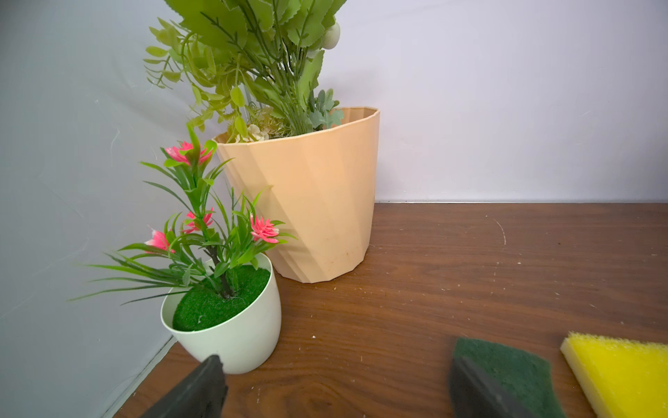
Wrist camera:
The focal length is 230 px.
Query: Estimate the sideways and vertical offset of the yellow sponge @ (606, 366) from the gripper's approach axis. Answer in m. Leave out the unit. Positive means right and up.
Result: 0.210, -0.082
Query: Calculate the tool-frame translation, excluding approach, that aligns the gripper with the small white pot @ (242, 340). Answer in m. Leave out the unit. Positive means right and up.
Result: -0.077, -0.082
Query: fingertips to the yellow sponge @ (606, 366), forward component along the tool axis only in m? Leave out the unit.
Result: 0.052
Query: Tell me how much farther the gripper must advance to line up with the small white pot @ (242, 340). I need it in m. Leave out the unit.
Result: 0.074
